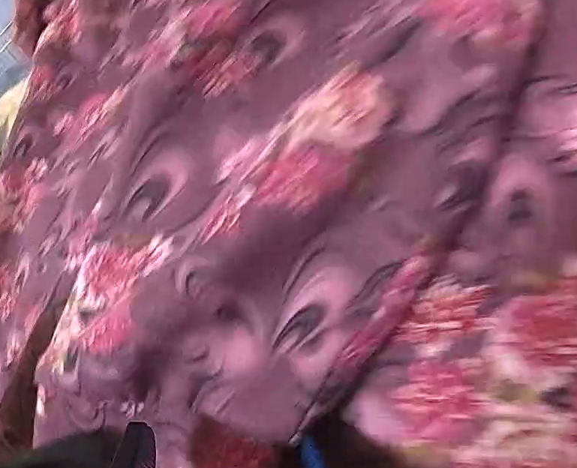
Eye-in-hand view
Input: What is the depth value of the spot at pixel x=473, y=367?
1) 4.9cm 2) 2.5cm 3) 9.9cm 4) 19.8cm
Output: 3)
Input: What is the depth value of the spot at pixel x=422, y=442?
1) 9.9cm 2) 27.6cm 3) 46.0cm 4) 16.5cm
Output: 1)
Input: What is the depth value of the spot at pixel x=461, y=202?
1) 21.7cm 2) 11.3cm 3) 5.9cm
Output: 2)
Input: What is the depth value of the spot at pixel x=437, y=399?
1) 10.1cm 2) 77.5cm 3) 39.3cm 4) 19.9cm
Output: 1)
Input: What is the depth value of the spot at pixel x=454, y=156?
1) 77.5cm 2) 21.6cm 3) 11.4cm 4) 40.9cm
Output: 3)
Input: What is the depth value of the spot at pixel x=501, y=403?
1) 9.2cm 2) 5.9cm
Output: 1)
